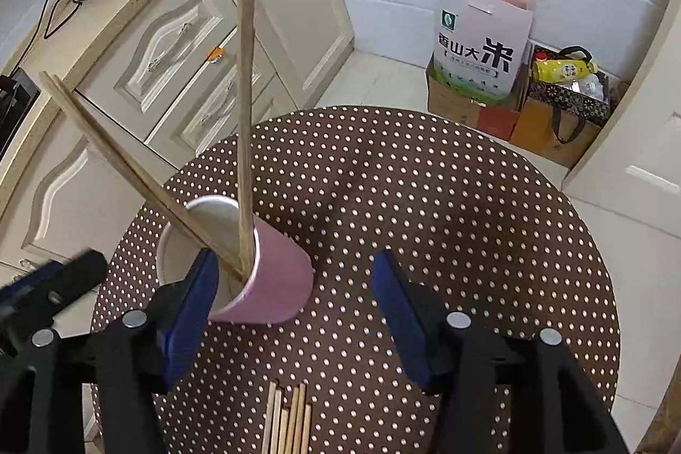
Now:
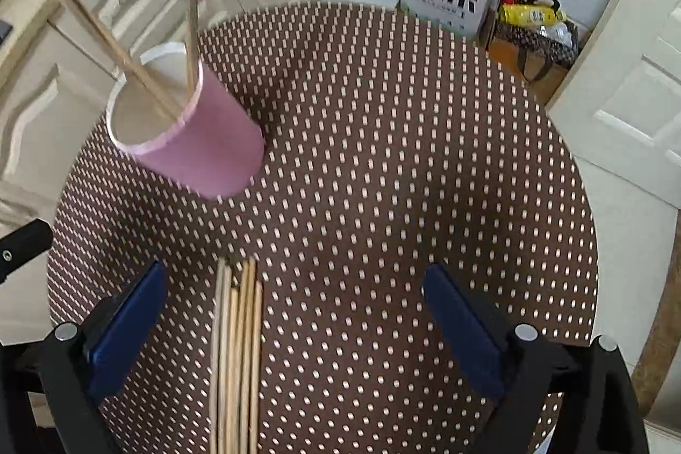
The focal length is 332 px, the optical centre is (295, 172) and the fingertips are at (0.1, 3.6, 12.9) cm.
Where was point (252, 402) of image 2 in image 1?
out of view
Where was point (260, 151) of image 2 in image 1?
[310, 281]
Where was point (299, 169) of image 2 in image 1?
[348, 299]
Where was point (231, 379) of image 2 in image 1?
out of view
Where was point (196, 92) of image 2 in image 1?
[253, 261]
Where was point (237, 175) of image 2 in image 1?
[287, 308]
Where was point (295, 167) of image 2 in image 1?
[345, 298]
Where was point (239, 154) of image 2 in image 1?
[289, 286]
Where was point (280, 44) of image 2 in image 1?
[328, 162]
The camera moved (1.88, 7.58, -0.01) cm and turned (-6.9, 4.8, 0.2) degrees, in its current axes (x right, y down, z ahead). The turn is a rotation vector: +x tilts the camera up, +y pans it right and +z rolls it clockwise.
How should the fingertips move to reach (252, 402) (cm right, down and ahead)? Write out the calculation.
Match in image 1: out of view, so can't triangulate
Depth by eye ≈ 20.6 cm
Right of the camera ≈ -3.3 cm
Down from the camera ≈ 17.4 cm
From the fingertips = (right, down, depth) − fingertips = (-3.3, 17.4, 20.6) − (0.1, 3.6, 12.9) = (-3.4, 13.8, 7.7) cm
Would the fingertips close on that exact spot? no
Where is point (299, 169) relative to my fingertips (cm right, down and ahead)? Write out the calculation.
Match in image 1: (348, 299)
Lens distortion: too large to triangulate
Depth by eye ≈ 26.5 cm
Right of the camera = (x − centre x) × depth / focal length = (299 − 295) × 26.5 / 332 = 0.3 cm
Down from the camera = (y − centre y) × depth / focal length = (169 − 172) × 26.5 / 332 = -0.2 cm
From the fingertips = (right, down, depth) − fingertips = (0.3, -0.2, 26.5) − (0.1, 3.6, 12.9) = (0.2, -3.8, 13.6) cm
Would the fingertips close on that exact spot? no
